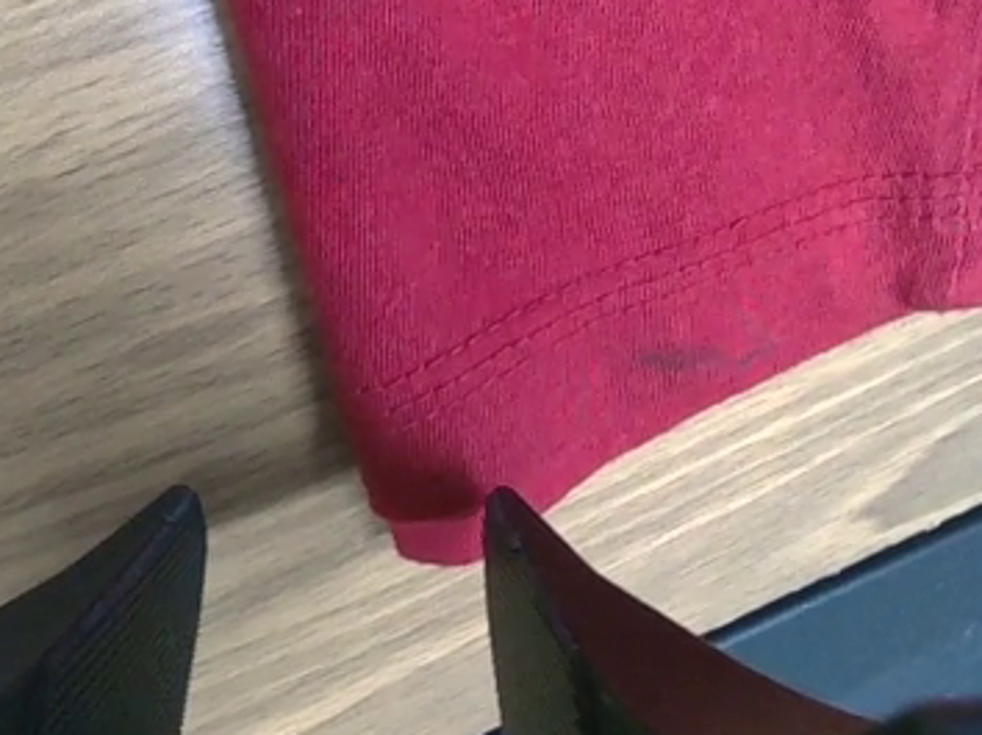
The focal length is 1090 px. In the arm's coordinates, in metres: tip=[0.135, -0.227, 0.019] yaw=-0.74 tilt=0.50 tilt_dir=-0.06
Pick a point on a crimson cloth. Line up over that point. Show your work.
Crimson cloth: pixel (697, 40)
Where the gripper would land: (311, 470)
Error right in the image ≈ 0.053 m
Error up in the image ≈ 0.056 m
Image right, in the arm's axes = (cos(yaw), sin(yaw)) = (cos(-0.74), sin(-0.74)) = (0.738, -0.674)
Image up, in the arm's axes = (-sin(yaw), cos(yaw)) = (0.674, 0.738)
Move = error right * image right + error up * image up = 0.053 * (0.738, -0.674) + 0.056 * (0.674, 0.738) = (0.077, 0.006) m
Goal = tip + move = (0.135, -0.227) + (0.077, 0.006) = (0.212, -0.221) m
Distance to move = sqrt(0.077^2 + 0.006^2) = 0.077 m
Lined up before moving (within 0.02 m)? 0.077 >= 0.02, so no
